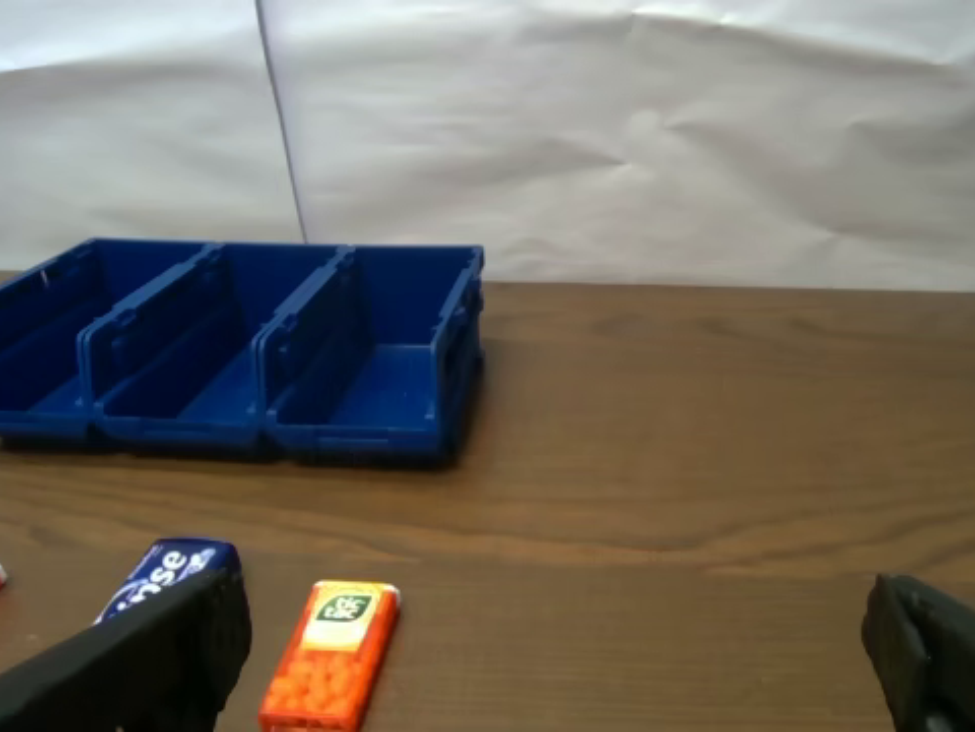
Input: fingertips to the orange pack at pixel (x=319, y=688), forward component along the gripper's pointing direction only? Use centimeters.
Output: 6.2 centimetres
Input: If the gripper were to line up with the orange pack at pixel (x=319, y=688), would it shift left or right?
Output: left
Input: How far to the side of the end effector does the blue tray at pixel (x=153, y=344) lie? Use centimeters.
Output: 25.9 centimetres to the left
Input: Project the fingertip-to-blue tray at pixel (x=153, y=344) vector onto the approach axis: how long is it? Use centimeters.
Output: 24.7 centimetres
